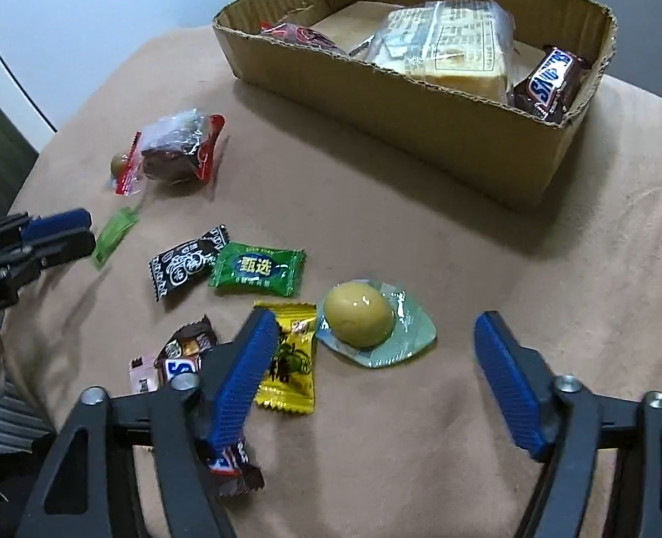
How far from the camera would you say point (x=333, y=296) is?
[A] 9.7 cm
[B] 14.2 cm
[B]

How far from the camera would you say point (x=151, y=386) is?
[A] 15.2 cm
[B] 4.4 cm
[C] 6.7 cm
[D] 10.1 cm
[A]

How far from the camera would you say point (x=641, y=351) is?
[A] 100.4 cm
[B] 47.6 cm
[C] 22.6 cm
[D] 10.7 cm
[D]

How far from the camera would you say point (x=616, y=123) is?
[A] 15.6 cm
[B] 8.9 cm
[A]

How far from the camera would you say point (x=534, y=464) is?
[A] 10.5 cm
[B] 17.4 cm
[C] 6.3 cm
[A]

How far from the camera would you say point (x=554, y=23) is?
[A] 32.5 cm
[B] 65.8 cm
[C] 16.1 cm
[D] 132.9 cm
[C]

